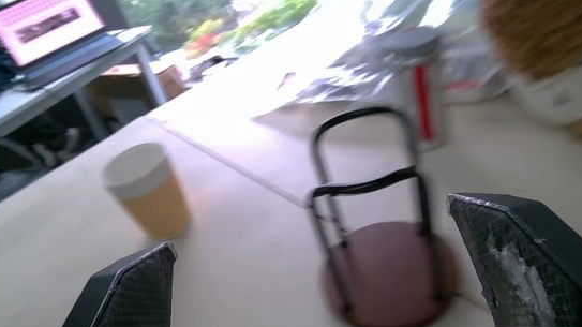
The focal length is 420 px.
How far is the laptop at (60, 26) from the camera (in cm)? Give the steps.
True size ≈ 33.0 cm
Endpoints: (10, 54), (94, 8)
Apparent size = √((94 − 10)² + (54 − 8)²) = 96 px
Distance = focal length × true size ÷ apparent size = 420 × 33.0 ÷ 96 = 144.4 cm
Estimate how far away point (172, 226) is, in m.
0.43
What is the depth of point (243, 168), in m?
0.48
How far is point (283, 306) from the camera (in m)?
0.32
